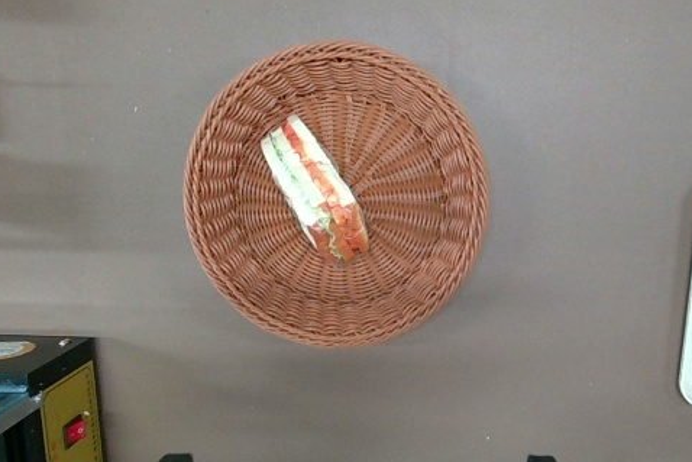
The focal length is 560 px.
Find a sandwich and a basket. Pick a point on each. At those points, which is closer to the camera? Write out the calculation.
Sandwich: at (317, 190), depth ≈ 49.0 cm
Basket: at (432, 278), depth ≈ 58.1 cm
Compare the depths: 49.0 < 58.1
Closer to the camera: sandwich
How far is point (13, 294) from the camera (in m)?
0.613
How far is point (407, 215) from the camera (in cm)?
58.9
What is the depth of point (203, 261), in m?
0.550
